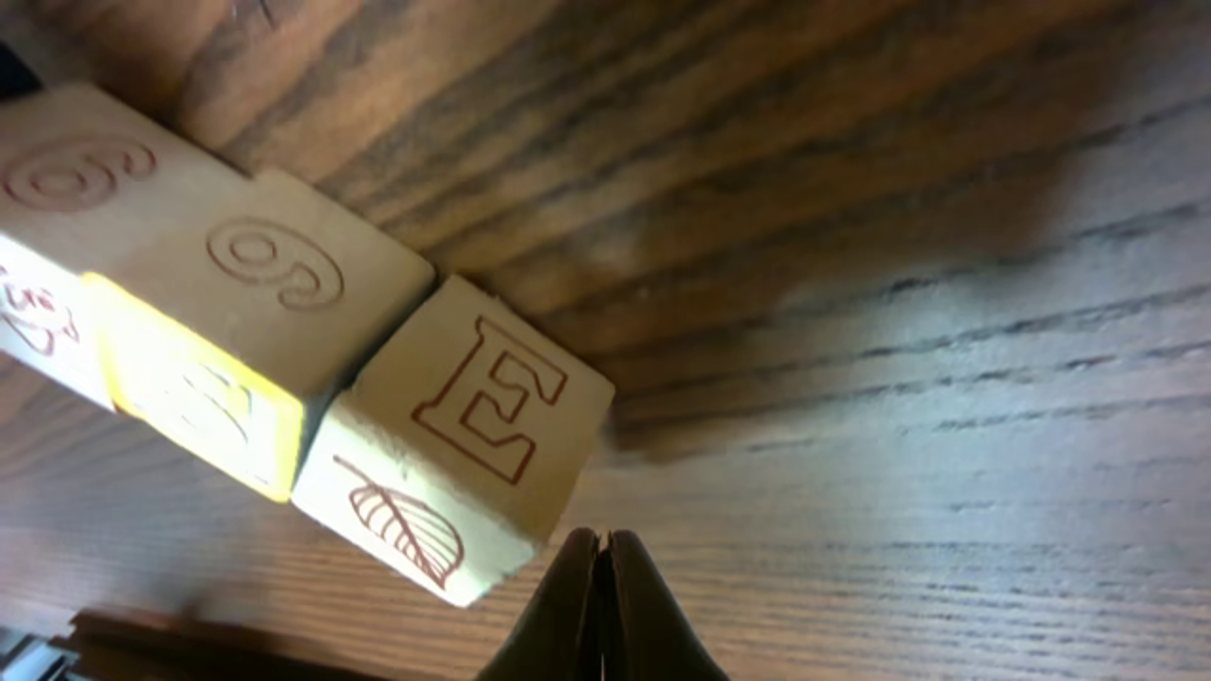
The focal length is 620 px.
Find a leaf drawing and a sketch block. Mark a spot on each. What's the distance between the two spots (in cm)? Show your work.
Leaf drawing: at (398, 517), depth: about 8.1 cm
Sketch block: at (456, 441), depth: about 7.7 cm
Offset across the image: about 1.4 cm
Depth offset = 8.1 - 7.7 = 0.4 cm
Distance = sqrt(offset across the image^2 + depth offset^2) = sqrt(1.4^2 + 0.4^2) = 1.5 cm
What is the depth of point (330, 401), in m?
0.076
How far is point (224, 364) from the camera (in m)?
0.072
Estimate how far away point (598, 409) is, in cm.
9.2
